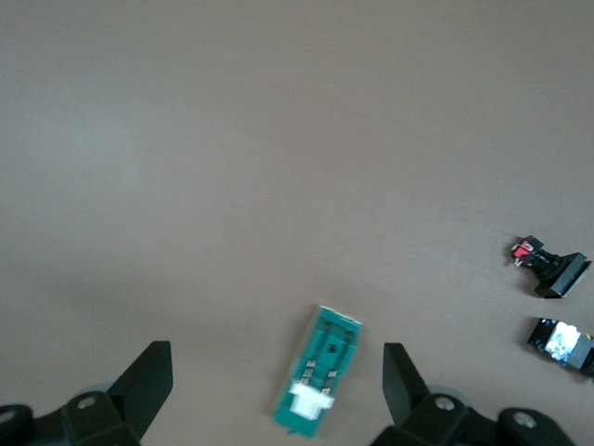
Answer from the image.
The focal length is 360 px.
- depth to the surface at (277, 259) (cm): 38.7
- closest between the surface at (85, 30) and the surface at (315, 327): surface at (315, 327)
- the surface at (468, 410) depth (cm): 10.3
- measured distance the surface at (250, 360) to the surface at (85, 30) (cm): 41.6
